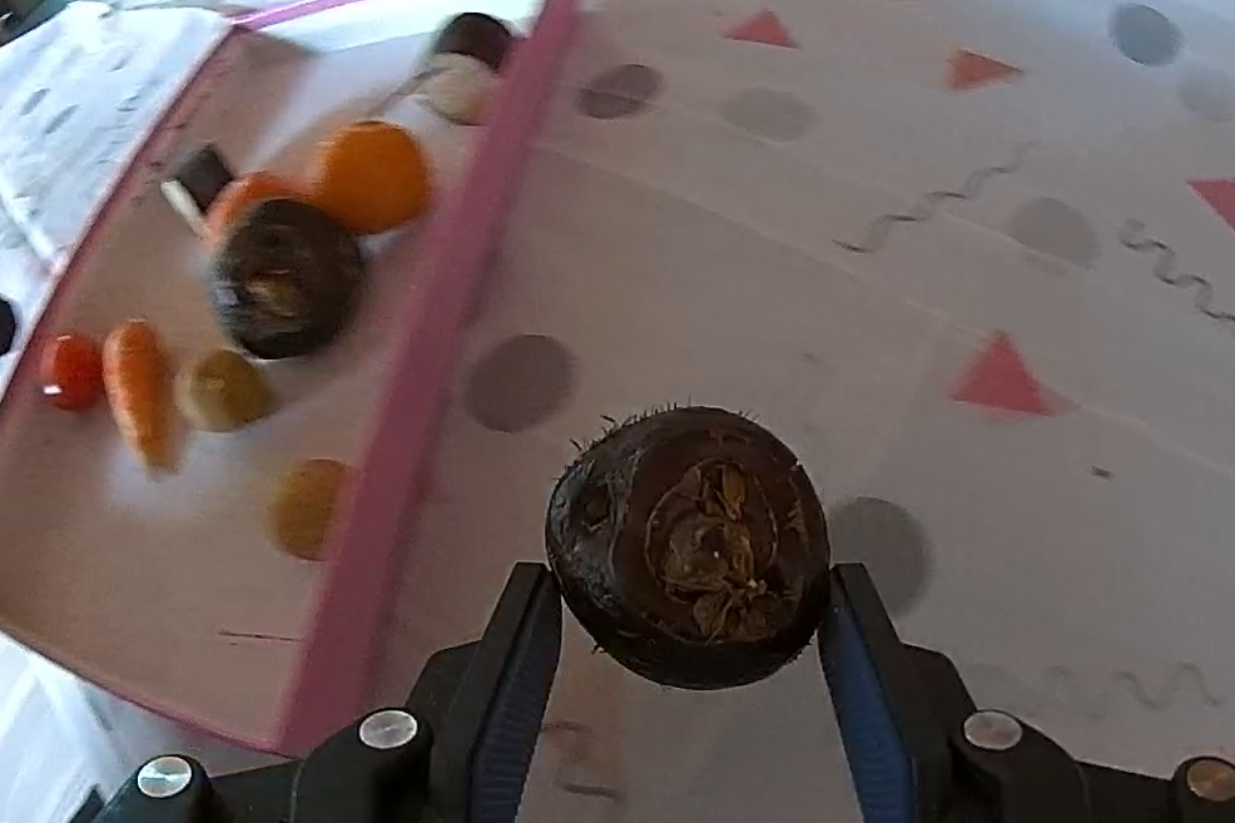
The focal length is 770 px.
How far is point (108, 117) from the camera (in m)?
0.359
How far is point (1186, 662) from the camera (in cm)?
14.7
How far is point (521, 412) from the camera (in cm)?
20.1
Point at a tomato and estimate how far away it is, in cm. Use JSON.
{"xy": [74, 370], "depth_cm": 21.3}
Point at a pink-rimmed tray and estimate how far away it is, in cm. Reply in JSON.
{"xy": [157, 585], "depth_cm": 18.5}
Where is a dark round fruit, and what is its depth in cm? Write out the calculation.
Location: (687, 534)
Opposite edges: (637, 420), (747, 682)
Size in pixels = sqrt((747 - 637)^2 + (682 - 420)^2) = 284 px
Physical size ≈ 4.2 cm
Distance = focal length * physical size / size in pixels = 770 * 4.2 / 284 = 11.4 cm
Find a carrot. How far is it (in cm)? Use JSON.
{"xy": [137, 365], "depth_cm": 21.1}
